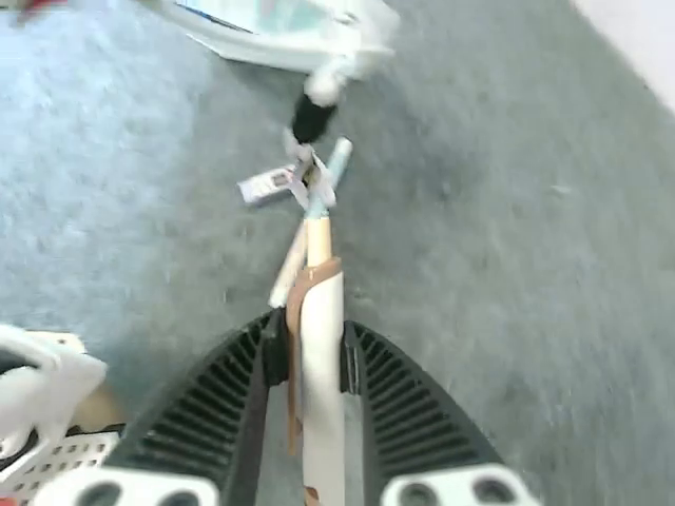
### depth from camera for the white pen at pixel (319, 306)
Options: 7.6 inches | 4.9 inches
4.9 inches

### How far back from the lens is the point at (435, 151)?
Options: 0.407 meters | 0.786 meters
0.407 meters

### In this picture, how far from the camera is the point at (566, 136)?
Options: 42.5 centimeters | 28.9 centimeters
42.5 centimeters

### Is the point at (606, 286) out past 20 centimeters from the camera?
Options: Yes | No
Yes

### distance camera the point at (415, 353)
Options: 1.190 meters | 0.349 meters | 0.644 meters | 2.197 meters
0.349 meters

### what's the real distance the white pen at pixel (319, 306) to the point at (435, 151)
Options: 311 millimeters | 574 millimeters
311 millimeters

